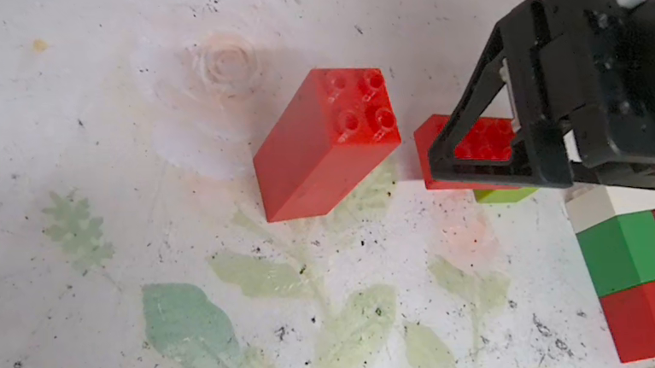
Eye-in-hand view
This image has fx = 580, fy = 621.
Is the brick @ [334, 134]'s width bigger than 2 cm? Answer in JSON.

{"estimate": true}

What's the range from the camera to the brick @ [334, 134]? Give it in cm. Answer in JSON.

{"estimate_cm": 21.4}

